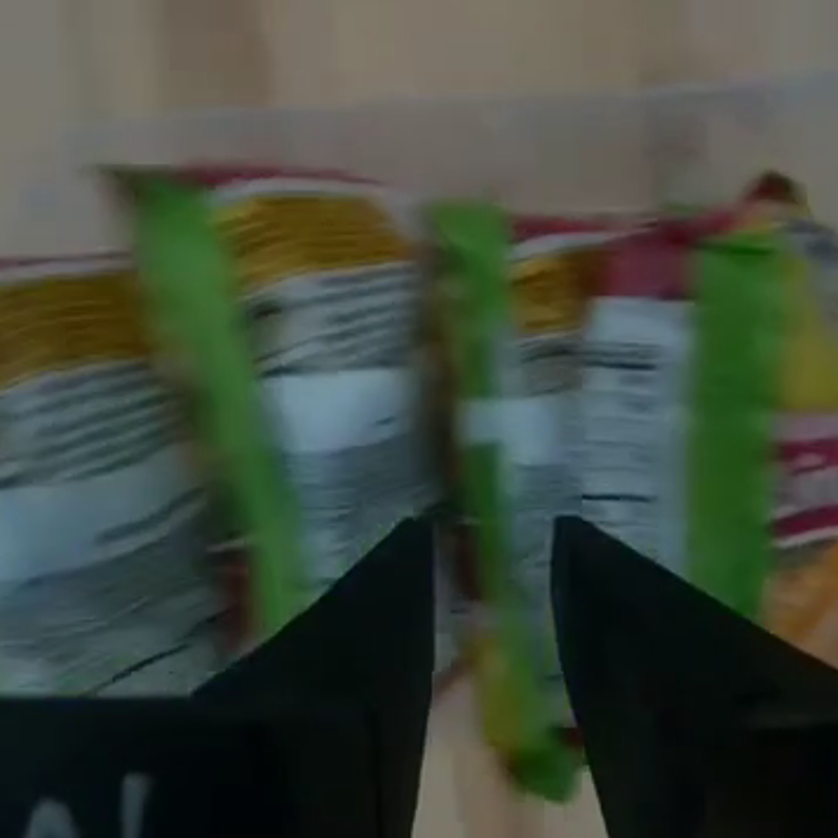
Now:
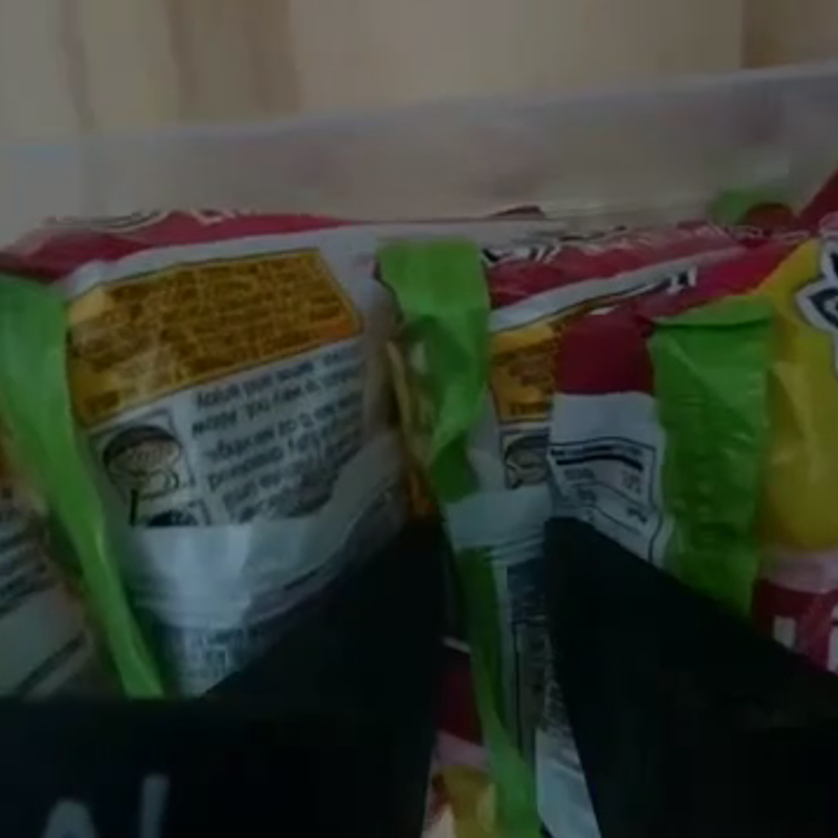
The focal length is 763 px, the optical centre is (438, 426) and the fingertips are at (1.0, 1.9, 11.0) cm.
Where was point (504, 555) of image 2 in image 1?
[511, 451]
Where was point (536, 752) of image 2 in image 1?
[537, 614]
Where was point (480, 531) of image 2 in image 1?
[492, 428]
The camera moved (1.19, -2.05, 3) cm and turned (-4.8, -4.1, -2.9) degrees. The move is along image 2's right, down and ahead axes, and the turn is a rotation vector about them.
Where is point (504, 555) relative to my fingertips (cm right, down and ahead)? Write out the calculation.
Same point in image 1: (511, 451)
Lens distortion: small
With the camera's turn undone = (511, 451) rotated by (4.8, 4.1, 2.9) degrees = (567, 392)
Disparity in y = 392 - 555 = -163 px
Pixels from centre = 392 - 426 = -34 px
Depth = (focal length * move down - pixels from centre * move ahead) / disparity = (763 * (-2.05) - (-34) * 3) / (-163) = (-1564.15 - (-102)) / (-163) = -1462.15 / (-163) = 9.0 cm
Right of the camera = (x - centre x) * depth / focal length = (504 - 438) * 9.0 / 763 = 0.8 cm
Down from the camera = (y - centre y) * depth / focal length = (555 - 426) * 9.0 / 763 = 1.5 cm
From the fingertips = (right, down, depth) - fingertips = (0.8, 1.5, 9.0) - (1.0, 1.9, 11.0) = (-0.2, -0.4, -2.0) cm
Between the fingers? maybe
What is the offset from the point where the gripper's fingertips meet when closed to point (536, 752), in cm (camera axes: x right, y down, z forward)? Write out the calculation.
Same point in image 1: (537, 614)
Lens distortion: small
With the camera's turn undone = (537, 614) rotated by (4.8, 4.1, 2.9) degrees = (583, 555)
Disparity in y = 555 - 752 = -197 px
Pixels from centre = 555 - 426 = 129 px
Depth = (focal length * move down - pixels from centre * move ahead) / disparity = (763 * (-2.05) - 129 * 3) / (-197) = (-1564.15 - 387) / (-197) = -1951.15 / (-197) = 9.9 cm
Right of the camera = (x - centre x) * depth / focal length = (536 - 438) * 9.9 / 763 = 1.3 cm
Down from the camera = (y - centre y) * depth / focal length = (752 - 426) * 9.9 / 763 = 4.2 cm
From the fingertips = (right, down, depth) - fingertips = (1.3, 4.2, 9.9) - (1.0, 1.9, 11.0) = (0.3, 2.3, -1.1) cm
Between the fingers? no
